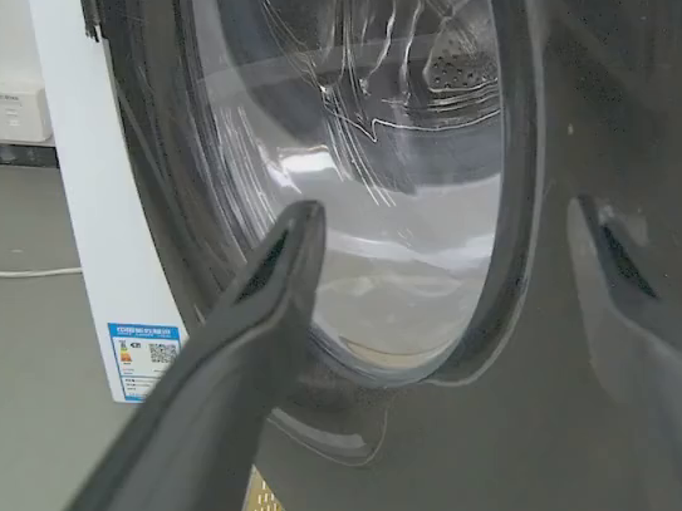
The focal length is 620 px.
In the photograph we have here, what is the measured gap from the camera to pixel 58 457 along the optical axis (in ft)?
2.353

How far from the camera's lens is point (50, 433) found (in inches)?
29.18

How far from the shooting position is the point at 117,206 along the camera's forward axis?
57.5cm

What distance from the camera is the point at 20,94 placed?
1121mm

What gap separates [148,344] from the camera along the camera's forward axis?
26.36 inches

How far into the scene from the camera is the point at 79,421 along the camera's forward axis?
0.755 meters

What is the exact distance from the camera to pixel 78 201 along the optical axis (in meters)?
0.579

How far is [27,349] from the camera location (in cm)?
84.7

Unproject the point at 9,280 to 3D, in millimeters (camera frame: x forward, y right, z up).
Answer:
(962, -460, -31)

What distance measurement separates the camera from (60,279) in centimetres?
96.3

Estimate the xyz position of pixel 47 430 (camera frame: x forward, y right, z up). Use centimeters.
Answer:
(74.7, -31.1, -18.5)
